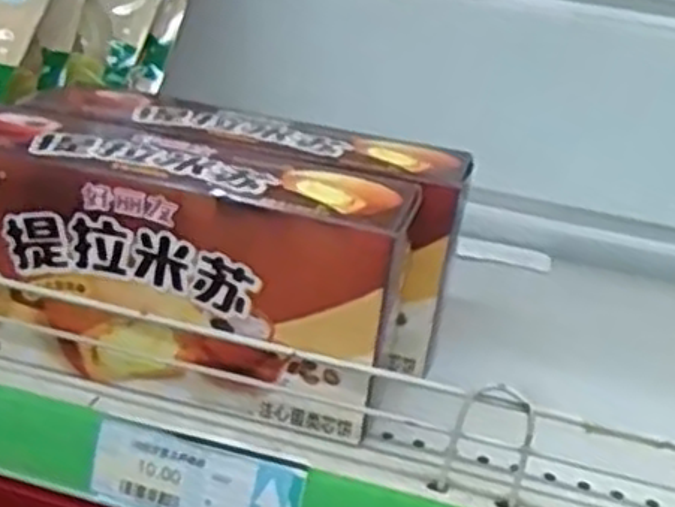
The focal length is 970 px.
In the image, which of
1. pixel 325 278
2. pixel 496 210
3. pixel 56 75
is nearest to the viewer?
pixel 325 278

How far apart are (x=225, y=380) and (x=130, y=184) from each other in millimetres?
99

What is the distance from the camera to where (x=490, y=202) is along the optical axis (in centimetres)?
78.1

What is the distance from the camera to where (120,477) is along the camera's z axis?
1.431 feet

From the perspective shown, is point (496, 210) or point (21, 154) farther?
point (496, 210)

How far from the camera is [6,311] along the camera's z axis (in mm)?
462

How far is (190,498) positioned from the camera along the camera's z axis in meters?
0.430

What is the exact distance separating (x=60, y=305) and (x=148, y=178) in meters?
0.081

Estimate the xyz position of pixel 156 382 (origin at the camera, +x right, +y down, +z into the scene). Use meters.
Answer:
(-0.086, 0.061, 0.455)

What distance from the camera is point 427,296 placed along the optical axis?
48.0 cm

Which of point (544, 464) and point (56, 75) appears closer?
point (544, 464)

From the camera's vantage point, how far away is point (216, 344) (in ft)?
1.426

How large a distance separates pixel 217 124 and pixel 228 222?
10.7 cm

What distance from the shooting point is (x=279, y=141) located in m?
0.494

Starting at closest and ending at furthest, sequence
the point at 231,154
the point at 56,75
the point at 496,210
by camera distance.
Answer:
the point at 231,154 < the point at 56,75 < the point at 496,210

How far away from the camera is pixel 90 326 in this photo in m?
0.451

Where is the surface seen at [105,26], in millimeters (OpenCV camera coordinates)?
(-150, -147, 625)

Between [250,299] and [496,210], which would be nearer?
[250,299]

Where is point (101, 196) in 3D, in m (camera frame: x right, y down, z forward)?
(-0.105, -0.025, 0.425)

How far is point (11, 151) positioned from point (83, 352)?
0.099 m

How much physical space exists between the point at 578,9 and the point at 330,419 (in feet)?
1.330

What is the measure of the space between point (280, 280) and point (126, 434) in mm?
101

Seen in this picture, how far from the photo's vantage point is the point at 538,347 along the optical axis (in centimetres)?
57.2
